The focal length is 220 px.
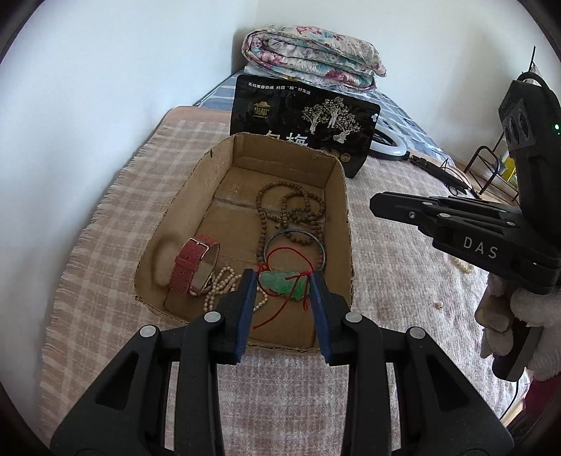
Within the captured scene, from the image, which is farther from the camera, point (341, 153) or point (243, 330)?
point (341, 153)

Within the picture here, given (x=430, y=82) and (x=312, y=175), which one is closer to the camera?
(x=312, y=175)

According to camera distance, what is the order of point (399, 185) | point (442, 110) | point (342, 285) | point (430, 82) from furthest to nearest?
point (442, 110)
point (430, 82)
point (399, 185)
point (342, 285)

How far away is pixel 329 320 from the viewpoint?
0.081 metres

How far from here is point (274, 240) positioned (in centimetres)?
26.0

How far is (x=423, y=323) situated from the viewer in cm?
21.4

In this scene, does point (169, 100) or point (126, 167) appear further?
point (169, 100)

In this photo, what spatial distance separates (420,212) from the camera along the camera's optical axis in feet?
0.399

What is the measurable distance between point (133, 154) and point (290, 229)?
13.20 inches

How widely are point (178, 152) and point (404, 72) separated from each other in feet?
5.664

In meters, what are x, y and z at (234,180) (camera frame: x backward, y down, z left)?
(-0.313, -0.061, 0.069)

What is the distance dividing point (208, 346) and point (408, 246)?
0.325 meters

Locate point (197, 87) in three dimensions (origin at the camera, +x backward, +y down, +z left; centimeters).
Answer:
(-56.1, -43.2, 27.1)

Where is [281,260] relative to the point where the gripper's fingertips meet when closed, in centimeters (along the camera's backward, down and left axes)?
(-11.3, 1.0, -0.1)

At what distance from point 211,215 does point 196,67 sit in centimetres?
55.3

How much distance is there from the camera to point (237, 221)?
26.8 cm

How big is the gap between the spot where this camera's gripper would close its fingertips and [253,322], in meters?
0.092

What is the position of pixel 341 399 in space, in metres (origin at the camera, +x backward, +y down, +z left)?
(-0.155, 0.176, -0.060)

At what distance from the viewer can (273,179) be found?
0.331 m

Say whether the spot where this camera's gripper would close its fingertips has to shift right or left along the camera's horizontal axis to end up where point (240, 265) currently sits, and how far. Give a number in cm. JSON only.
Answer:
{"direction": "left", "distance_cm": 4.4}

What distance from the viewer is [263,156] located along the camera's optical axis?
12.67 inches

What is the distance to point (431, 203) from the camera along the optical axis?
0.431 feet

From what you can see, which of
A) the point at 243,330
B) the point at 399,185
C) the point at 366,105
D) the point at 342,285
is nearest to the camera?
the point at 243,330

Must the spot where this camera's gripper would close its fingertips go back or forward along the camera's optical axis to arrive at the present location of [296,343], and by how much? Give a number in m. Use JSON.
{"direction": "forward", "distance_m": 0.054}

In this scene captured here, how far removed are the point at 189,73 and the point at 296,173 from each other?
0.476 m

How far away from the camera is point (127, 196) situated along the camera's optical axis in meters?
0.261

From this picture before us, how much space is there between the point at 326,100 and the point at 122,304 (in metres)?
0.384
